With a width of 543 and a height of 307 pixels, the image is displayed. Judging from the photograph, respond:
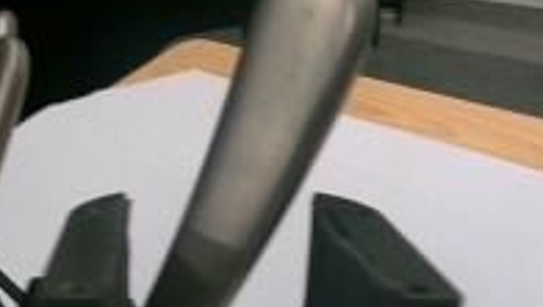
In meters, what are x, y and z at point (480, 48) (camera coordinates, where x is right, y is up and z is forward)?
(0.543, 0.274, 1.754)

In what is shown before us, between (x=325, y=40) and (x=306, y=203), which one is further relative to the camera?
(x=306, y=203)

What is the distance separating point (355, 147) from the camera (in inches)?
15.86

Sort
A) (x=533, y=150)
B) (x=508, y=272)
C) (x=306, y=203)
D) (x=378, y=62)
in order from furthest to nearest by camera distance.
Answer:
(x=378, y=62)
(x=533, y=150)
(x=306, y=203)
(x=508, y=272)

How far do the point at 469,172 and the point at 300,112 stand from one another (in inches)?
12.06

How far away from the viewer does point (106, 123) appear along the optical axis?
468mm

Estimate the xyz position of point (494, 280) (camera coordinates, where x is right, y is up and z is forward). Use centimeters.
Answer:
(10.4, -6.1, 30.2)

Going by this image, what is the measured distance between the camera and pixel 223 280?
0.242 ft

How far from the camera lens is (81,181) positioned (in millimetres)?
410

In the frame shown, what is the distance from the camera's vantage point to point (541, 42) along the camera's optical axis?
1.749 m

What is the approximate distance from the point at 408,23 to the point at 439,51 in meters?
0.202

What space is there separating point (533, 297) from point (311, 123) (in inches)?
9.89

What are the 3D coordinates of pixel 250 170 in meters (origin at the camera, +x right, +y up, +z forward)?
(-0.003, -0.002, 0.071)

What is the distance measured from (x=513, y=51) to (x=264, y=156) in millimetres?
1786

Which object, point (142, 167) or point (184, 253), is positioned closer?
point (184, 253)

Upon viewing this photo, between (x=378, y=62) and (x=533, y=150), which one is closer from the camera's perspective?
(x=533, y=150)

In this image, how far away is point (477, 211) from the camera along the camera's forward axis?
0.342 metres

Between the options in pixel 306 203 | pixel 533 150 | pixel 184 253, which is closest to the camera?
pixel 184 253

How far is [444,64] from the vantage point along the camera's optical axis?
1724 mm

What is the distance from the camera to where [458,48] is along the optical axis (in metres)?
1.787

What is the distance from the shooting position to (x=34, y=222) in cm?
37.9

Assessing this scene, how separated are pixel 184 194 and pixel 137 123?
104 millimetres

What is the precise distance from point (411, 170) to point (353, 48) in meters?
0.306
